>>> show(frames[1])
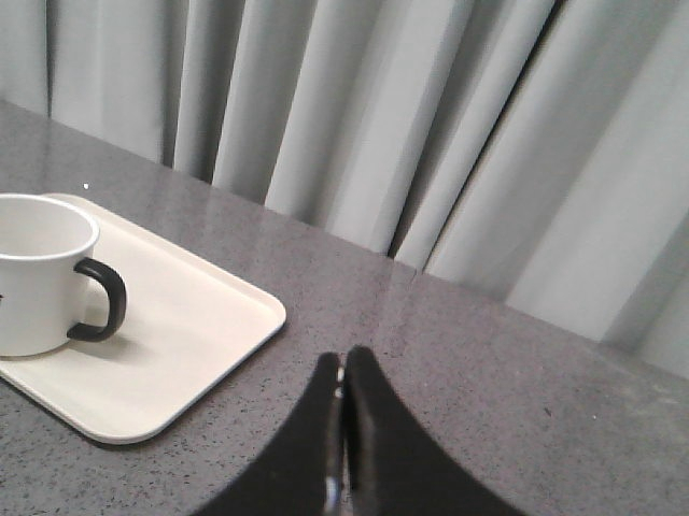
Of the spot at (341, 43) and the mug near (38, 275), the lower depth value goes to the mug near (38, 275).
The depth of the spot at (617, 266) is 0.641m.
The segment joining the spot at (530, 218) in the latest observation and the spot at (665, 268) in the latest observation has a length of 0.161m.
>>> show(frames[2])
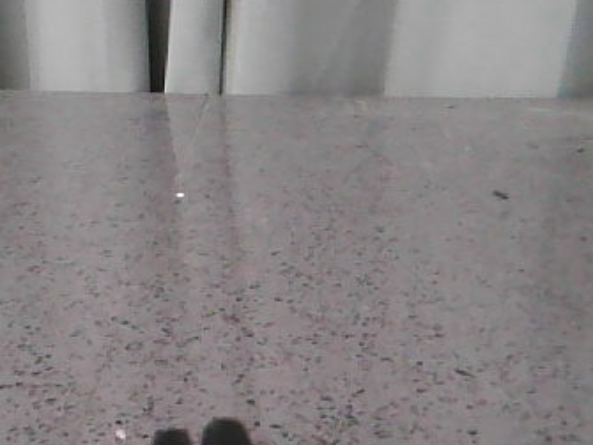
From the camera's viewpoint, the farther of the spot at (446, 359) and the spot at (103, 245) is the spot at (103, 245).
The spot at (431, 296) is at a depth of 0.354m.
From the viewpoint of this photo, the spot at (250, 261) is 0.377m away.
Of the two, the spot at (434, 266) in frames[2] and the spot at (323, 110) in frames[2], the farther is the spot at (323, 110) in frames[2].
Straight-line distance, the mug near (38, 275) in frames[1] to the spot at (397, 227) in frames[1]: 0.468m.
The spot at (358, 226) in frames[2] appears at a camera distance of 0.419m.
